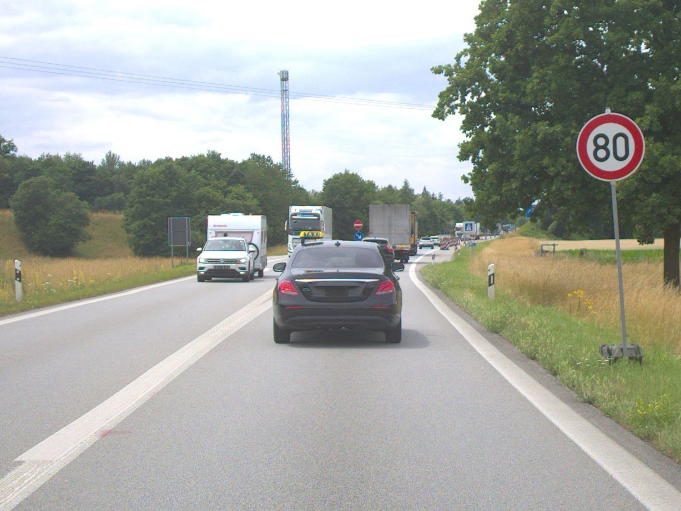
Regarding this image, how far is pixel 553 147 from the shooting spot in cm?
3824

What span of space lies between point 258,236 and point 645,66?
2226 centimetres

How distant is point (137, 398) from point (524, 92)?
2611cm

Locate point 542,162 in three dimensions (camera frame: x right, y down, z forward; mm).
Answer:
(4969, -2266, 38340)

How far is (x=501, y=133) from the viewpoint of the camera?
4090cm

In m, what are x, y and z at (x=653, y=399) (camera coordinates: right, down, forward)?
(2.66, 1.22, 13.23)

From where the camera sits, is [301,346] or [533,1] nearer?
[301,346]

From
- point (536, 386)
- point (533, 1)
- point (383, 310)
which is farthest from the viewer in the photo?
point (533, 1)

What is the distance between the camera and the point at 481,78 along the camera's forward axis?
40350 mm

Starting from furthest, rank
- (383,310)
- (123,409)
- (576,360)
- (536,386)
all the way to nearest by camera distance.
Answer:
(383,310) → (576,360) → (536,386) → (123,409)

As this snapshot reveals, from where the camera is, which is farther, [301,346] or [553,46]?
[553,46]

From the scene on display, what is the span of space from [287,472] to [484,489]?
1.34 meters

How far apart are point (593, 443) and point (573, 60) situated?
27.6 m

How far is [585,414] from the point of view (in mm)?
13525

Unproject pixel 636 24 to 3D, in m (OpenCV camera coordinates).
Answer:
(7.10, -5.50, 37.37)

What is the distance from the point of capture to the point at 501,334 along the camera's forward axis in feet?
80.3

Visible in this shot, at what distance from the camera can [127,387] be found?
15.7m

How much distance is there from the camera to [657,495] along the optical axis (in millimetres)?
9232

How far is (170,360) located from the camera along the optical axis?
1910 cm

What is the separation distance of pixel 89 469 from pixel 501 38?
3299cm

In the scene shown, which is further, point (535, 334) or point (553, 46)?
point (553, 46)

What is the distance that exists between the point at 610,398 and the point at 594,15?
82.4ft

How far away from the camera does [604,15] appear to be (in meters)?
38.1
